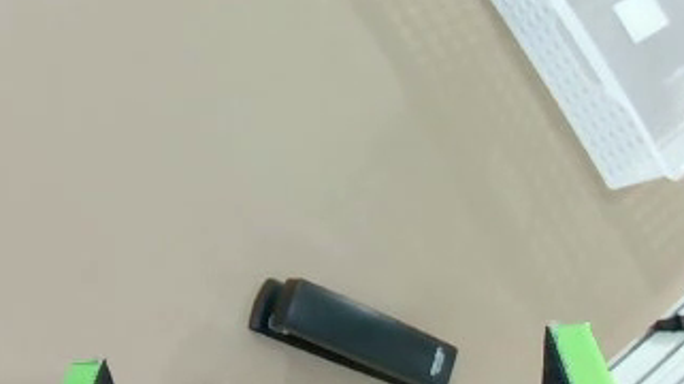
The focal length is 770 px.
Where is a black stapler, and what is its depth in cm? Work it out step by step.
Location: (352, 340)
Endpoints: (256, 296), (450, 372)
Span in the image = √((450 - 256)² + (372 - 296)²) = 208 px
True span ≈ 12.2 cm
Distance from the camera = focal length × true span / span in the image = 770 × 12.2 / 208 = 45.2 cm
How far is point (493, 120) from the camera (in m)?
0.520
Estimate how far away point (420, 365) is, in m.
0.420
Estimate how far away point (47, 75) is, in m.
0.468
